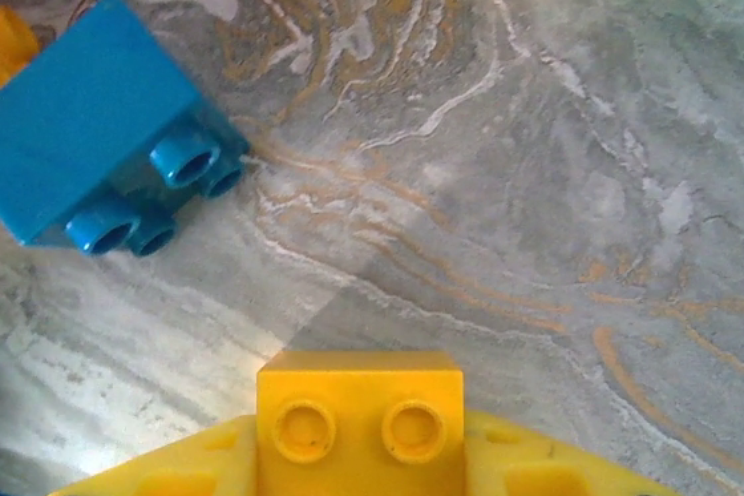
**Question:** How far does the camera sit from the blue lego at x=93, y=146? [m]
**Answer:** 0.069 m

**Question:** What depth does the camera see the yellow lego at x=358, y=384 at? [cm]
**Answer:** 7.5 cm

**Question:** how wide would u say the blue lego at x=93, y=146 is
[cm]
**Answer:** 3.2 cm

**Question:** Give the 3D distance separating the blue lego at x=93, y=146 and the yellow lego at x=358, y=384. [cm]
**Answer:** 4.9 cm

